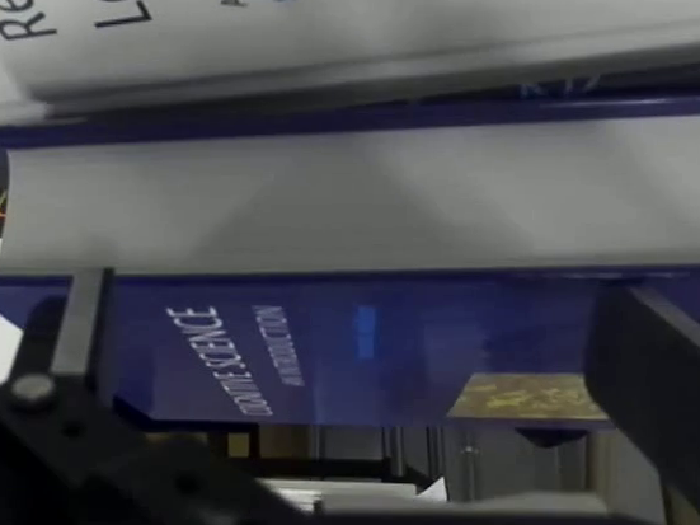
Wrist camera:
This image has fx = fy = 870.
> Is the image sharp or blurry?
Blurry
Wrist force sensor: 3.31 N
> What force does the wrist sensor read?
3.31 N
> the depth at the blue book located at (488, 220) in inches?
roughly 6.6 inches
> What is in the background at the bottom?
There is a cluttered indoor area with dark frames and white papers.
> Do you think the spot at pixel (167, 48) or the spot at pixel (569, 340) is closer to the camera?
the spot at pixel (167, 48)
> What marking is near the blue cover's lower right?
There is a gold, mottled patch near the lower right of the cover.
